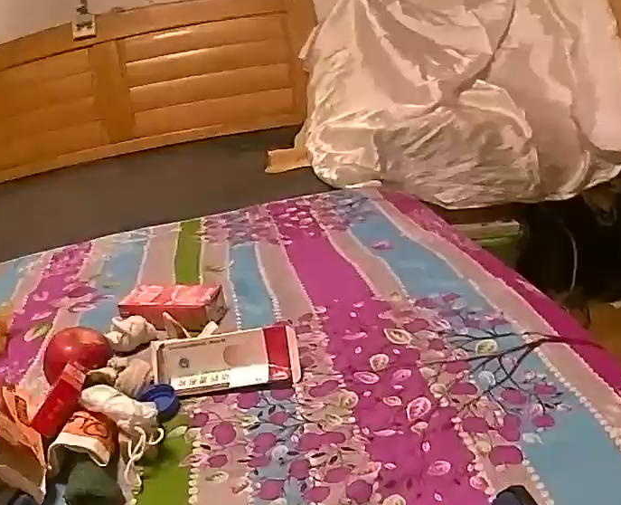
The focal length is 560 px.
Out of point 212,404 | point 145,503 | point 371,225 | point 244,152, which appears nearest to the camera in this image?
point 145,503

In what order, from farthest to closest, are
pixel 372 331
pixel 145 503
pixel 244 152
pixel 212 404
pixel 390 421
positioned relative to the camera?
pixel 244 152, pixel 372 331, pixel 212 404, pixel 390 421, pixel 145 503

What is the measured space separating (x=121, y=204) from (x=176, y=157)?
449 millimetres

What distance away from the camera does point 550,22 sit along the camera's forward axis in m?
1.528

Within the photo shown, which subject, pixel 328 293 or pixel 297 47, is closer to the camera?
pixel 328 293

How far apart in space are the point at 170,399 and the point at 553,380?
356 mm

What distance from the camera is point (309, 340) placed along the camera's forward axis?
58.9 cm

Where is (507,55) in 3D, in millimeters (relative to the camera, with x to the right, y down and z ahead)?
(607, -617, 1565)

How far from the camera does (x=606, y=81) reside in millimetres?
1338

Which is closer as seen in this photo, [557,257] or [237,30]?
[557,257]

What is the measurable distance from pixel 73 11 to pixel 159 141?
62.5cm

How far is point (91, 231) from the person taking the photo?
1157mm

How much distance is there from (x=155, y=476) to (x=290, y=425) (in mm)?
123

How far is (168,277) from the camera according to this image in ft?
2.755

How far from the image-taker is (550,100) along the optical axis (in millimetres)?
1415

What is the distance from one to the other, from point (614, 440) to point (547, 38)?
148.7 centimetres

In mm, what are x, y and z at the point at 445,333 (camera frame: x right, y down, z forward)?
(141, 82, 564)

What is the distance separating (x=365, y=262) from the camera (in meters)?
0.769

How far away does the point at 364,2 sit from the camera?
163.2 cm

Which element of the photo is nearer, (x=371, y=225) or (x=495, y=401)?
(x=495, y=401)

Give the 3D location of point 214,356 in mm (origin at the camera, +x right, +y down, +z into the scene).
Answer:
(-92, 99, 525)

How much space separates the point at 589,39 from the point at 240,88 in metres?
1.197

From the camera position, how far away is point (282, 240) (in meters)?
0.944
